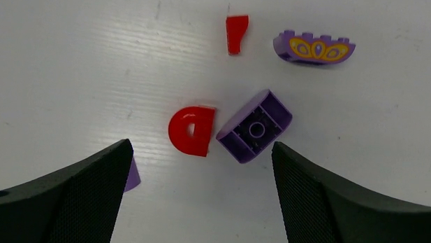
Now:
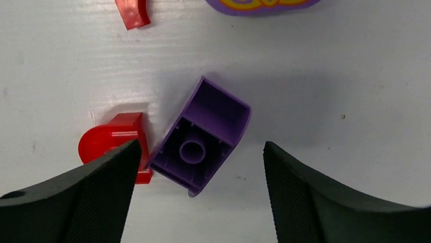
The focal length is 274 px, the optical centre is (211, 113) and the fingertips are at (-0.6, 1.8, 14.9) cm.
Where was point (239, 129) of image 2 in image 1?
[284, 125]
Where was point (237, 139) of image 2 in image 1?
[284, 129]
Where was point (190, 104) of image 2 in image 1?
[262, 102]
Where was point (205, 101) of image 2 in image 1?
[265, 104]
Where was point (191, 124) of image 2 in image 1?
[262, 111]
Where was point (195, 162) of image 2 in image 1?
[257, 136]
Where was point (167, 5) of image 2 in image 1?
[251, 46]
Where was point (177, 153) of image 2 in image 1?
[247, 129]
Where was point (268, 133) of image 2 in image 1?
[300, 133]
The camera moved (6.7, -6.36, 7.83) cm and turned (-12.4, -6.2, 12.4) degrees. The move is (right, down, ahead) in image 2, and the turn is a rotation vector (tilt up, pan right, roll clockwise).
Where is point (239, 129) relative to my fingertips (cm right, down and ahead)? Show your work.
In image 1: (284, 125)
Lens distortion: small
Corrected for the turn = (284, 125) rotated by (12.4, 6.2, -12.4) degrees = (313, 45)
Shift in y = 45 − 129 = -84 px
Pixels from centre = 45 − 113 = -68 px
Depth = (focal length × move down − pixels from centre × move ahead) ÷ shift = (274 × (-6.36) − (-68) × 7.83) ÷ (-84) = (-1742.64 − (-532.44)) ÷ (-84) = -1210.2 ÷ (-84) = 14.4 cm
Right of the camera = (x − centre x) × depth ÷ focal length = (239 − 211) × 14.4 ÷ 274 = 1.5 cm
Down from the camera = (y − centre y) × depth ÷ focal length = (129 − 113) × 14.4 ÷ 274 = 0.8 cm
Offset = (right, down, depth) − fingertips = (1.5, 0.8, 14.4) − (-0.6, 1.8, 14.9) = (2.1, -1.0, -0.5) cm
Between the fingers? maybe
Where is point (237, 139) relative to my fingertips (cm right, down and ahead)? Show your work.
In image 1: (284, 129)
Lens distortion: small
Corrected for the turn = (284, 129) rotated by (12.4, 6.2, -12.4) degrees = (314, 49)
Shift in y = 49 − 139 = -90 px
Pixels from centre = 49 − 113 = -64 px
Depth = (focal length × move down − pixels from centre × move ahead) ÷ shift = (274 × (-6.36) − (-64) × 7.83) ÷ (-90) = (-1742.64 − (-501.12)) ÷ (-90) = -1241.52 ÷ (-90) = 13.8 cm
Right of the camera = (x − centre x) × depth ÷ focal length = (237 − 211) × 13.8 ÷ 274 = 1.3 cm
Down from the camera = (y − centre y) × depth ÷ focal length = (139 − 113) × 13.8 ÷ 274 = 1.3 cm
Offset = (right, down, depth) − fingertips = (1.3, 1.3, 13.8) − (-0.6, 1.8, 14.9) = (1.9, -0.5, -1.1) cm
Between the fingers? maybe
